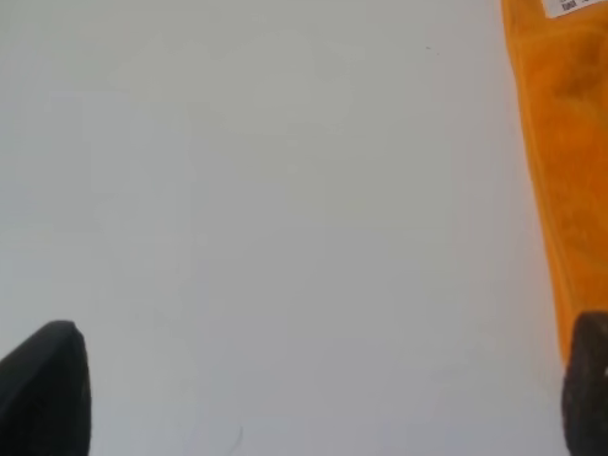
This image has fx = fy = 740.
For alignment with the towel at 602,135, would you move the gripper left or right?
right

